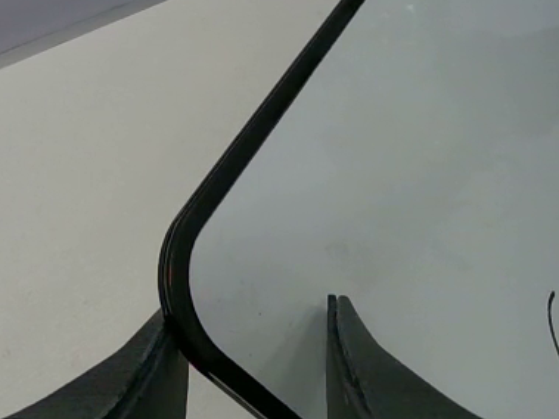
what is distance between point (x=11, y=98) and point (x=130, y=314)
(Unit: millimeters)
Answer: Roughly 224 millimeters.
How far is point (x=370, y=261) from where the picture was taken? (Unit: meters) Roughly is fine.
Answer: Roughly 0.16 meters.
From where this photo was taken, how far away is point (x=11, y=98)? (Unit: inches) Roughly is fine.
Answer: Roughly 18 inches.
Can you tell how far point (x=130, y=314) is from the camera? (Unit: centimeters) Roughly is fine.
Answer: Roughly 36 centimeters.
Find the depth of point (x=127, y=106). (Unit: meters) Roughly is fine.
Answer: Roughly 0.46 meters.
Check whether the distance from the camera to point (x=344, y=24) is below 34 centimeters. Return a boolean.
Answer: True
